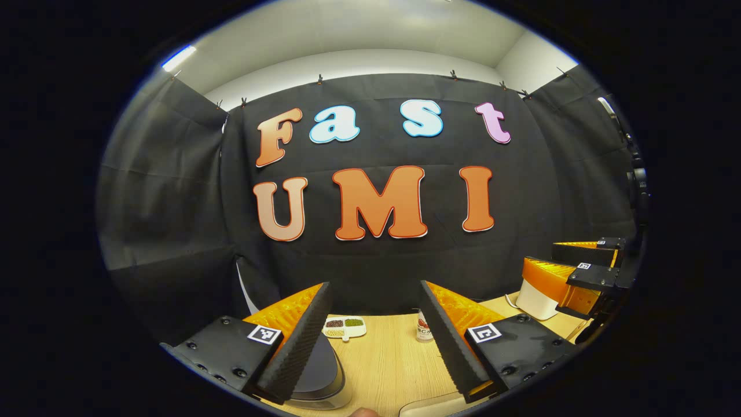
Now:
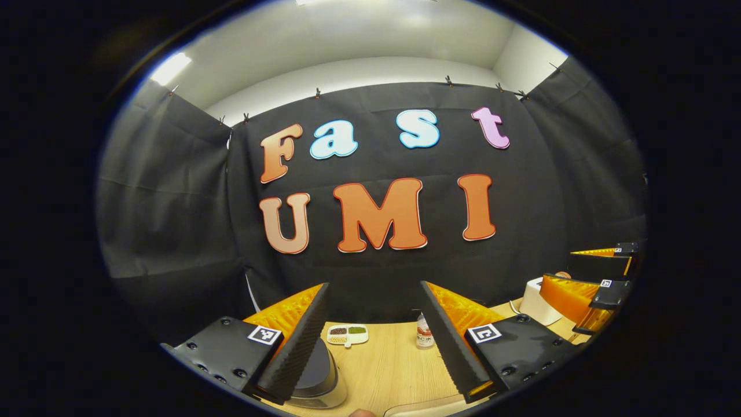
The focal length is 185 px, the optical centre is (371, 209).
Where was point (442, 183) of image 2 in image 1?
[444, 172]
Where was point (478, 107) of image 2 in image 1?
[481, 102]
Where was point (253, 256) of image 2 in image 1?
[245, 244]
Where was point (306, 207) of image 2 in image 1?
[303, 192]
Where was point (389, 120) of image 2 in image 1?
[392, 108]
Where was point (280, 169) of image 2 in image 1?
[277, 153]
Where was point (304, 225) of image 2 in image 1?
[300, 211]
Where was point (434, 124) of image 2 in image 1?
[438, 114]
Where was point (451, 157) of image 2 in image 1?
[453, 148]
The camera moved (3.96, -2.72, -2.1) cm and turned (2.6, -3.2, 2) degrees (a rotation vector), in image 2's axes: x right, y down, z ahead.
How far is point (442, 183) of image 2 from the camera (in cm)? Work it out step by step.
Same point in image 1: (444, 172)
Lens distortion: too large to triangulate
Depth by eye ≈ 70.2 cm
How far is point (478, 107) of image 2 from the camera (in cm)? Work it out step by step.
Same point in image 1: (481, 102)
Lens distortion: too large to triangulate
Depth by eye ≈ 69.6 cm
